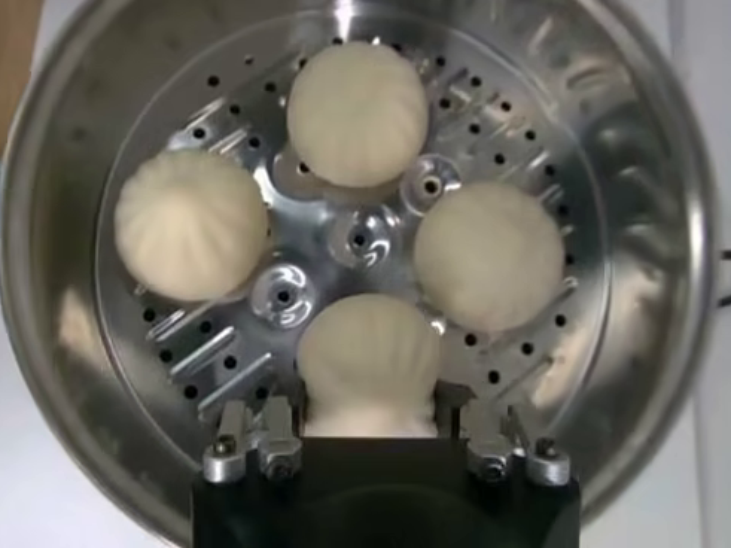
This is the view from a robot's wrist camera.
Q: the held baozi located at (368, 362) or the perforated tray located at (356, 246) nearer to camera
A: held baozi
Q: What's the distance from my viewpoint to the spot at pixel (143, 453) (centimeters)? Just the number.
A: 21.3
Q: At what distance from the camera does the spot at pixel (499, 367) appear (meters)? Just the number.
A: 0.271
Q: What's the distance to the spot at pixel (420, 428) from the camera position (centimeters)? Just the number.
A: 22.4
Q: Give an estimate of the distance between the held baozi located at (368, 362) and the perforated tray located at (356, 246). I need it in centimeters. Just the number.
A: 7.1
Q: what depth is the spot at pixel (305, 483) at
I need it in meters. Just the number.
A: 0.141
